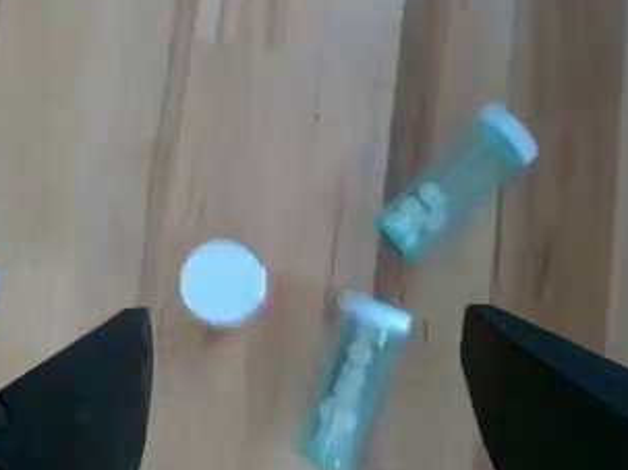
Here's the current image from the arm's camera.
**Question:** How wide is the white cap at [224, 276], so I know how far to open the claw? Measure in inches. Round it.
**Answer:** 1 inch

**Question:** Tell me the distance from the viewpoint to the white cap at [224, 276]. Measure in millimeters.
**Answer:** 217 millimeters

